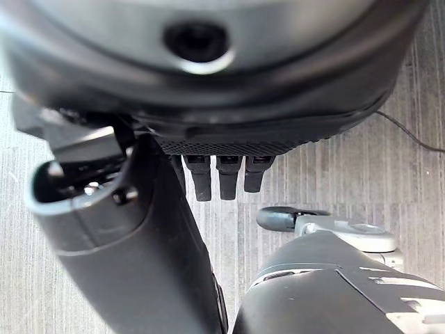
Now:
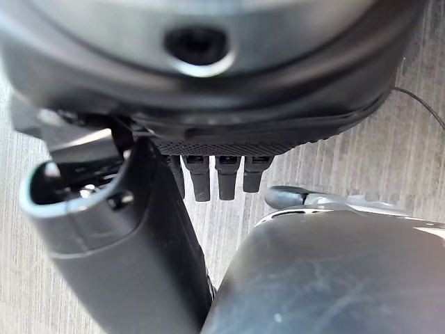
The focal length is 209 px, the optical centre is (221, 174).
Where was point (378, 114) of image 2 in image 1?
[351, 132]
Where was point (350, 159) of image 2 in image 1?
[331, 175]
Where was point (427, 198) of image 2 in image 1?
[410, 205]
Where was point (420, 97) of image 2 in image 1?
[386, 113]
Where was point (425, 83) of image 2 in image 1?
[389, 99]
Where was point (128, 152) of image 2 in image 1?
on the gripper
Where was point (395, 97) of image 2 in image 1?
hidden
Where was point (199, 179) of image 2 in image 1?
on the gripper
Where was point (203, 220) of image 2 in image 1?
hidden
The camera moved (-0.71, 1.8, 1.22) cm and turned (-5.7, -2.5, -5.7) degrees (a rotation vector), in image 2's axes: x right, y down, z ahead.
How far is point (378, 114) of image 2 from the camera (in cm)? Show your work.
Same point in image 1: (351, 132)
Lens distortion: small
Without the rotation = (351, 132) rotated by (5.7, 2.5, 5.7) degrees = (372, 123)
Shift in y = 123 − 114 = 9 px, too small to triangulate
Depth ≈ 54.8 cm
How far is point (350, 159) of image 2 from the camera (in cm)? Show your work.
Same point in image 1: (331, 175)
Lens distortion: small
Without the rotation = (331, 175) rotated by (5.7, 2.5, 5.7) degrees = (344, 166)
Shift in y = 166 − 159 = 7 px, too small to triangulate
Depth ≈ 57.3 cm
